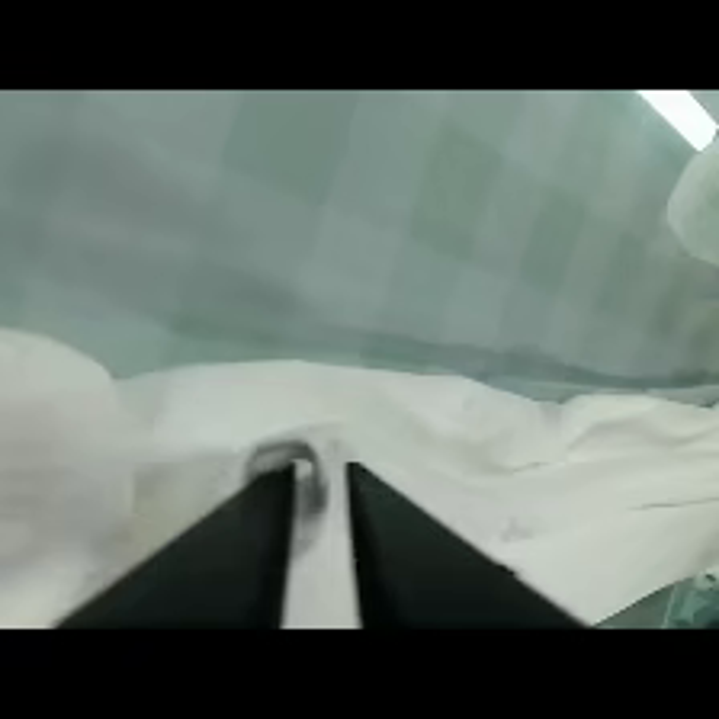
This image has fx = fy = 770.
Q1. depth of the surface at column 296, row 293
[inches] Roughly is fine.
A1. approx. 9 inches

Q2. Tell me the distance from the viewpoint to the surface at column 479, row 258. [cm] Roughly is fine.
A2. approx. 30 centimetres

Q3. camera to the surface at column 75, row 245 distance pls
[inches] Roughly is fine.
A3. approx. 7 inches

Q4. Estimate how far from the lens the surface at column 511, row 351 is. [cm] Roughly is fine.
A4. approx. 34 centimetres

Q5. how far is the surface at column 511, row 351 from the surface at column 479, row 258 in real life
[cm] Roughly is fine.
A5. approx. 6 centimetres

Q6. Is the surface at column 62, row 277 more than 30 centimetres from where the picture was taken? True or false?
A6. false

